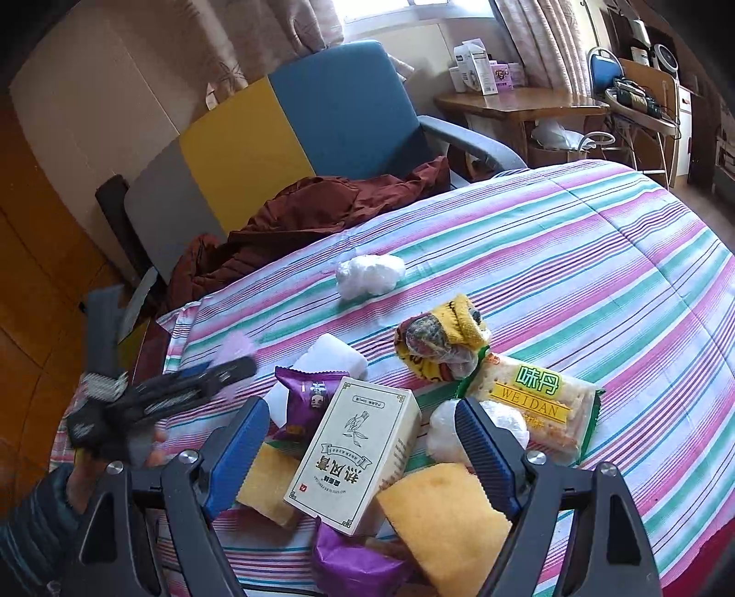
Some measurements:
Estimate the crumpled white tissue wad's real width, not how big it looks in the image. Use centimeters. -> 4.6
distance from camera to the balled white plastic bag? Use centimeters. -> 16.8
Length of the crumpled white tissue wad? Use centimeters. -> 7.5
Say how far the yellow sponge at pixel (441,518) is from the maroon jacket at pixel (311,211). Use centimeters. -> 50.4
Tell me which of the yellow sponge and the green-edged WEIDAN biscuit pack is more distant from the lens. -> green-edged WEIDAN biscuit pack
